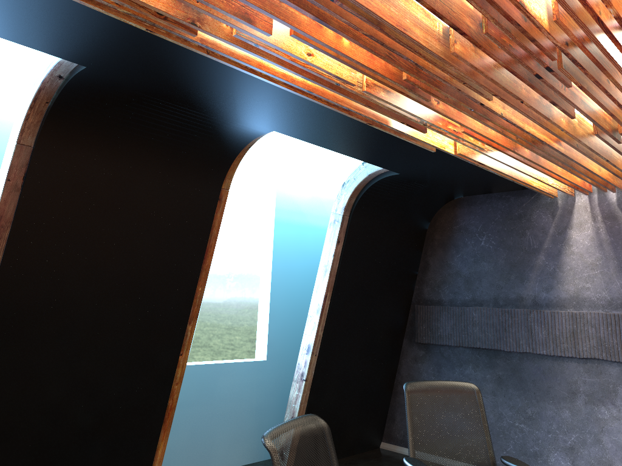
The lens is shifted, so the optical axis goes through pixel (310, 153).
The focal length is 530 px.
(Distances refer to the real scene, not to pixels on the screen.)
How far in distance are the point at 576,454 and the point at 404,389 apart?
9.31 feet

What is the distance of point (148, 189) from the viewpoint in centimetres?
413

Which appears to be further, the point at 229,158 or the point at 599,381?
the point at 599,381

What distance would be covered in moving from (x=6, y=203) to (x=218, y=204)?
1658 millimetres

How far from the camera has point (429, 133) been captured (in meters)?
4.09

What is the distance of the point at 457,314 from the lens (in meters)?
6.33

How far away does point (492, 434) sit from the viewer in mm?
5770

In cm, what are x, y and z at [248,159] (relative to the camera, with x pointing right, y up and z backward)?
(-76, -8, -647)

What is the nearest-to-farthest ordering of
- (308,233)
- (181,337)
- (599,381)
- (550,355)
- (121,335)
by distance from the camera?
(121,335), (181,337), (599,381), (550,355), (308,233)

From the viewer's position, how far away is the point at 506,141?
408 cm

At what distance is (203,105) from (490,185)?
3605 mm

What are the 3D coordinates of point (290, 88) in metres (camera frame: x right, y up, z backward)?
(-0.12, 0.38, -3.12)

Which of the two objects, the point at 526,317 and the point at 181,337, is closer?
the point at 181,337

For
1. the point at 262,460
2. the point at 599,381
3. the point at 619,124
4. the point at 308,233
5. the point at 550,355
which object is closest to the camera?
the point at 619,124

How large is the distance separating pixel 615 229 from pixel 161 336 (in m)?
4.48

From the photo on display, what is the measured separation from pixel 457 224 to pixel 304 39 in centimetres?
470

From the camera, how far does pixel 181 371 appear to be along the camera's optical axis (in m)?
4.53

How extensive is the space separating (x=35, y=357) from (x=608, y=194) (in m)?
5.39

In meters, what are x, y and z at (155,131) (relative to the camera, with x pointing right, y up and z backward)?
(-1.16, 0.16, -3.99)

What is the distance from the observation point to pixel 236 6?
2342 millimetres

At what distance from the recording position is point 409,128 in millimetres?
3891

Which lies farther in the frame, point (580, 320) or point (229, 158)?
point (580, 320)

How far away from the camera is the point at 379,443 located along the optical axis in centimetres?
663
